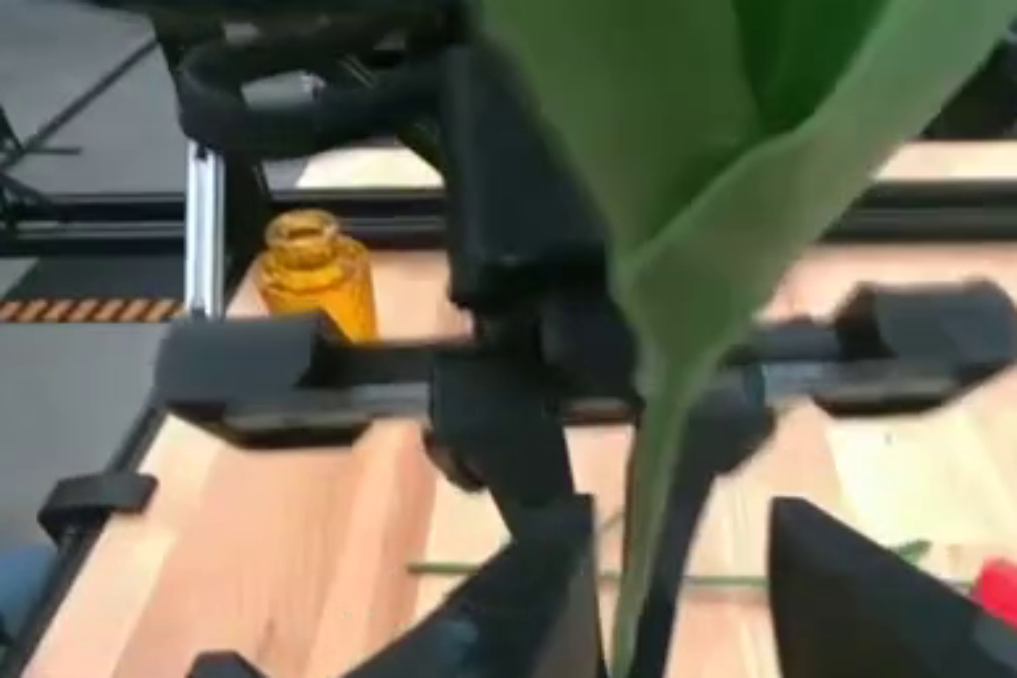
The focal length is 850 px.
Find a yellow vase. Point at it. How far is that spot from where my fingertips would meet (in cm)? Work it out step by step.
Where the fingertips would meet: at (691, 524), depth ≈ 10.9 cm
Yellow vase: at (316, 261), depth ≈ 53.4 cm
Forward = object depth − fingertip depth = 53.4 − 10.9 = 42.5 cm
Right of the fingertips ≈ -19.4 cm
Down from the fingertips ≈ -9.3 cm
Straight-line distance = √(forward² + right² + down²) = √(42.5² + (-19.4)² + (-9.3)²) = 47.6 cm
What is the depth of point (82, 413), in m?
1.792
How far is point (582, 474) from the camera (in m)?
0.501
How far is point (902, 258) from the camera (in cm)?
68.0
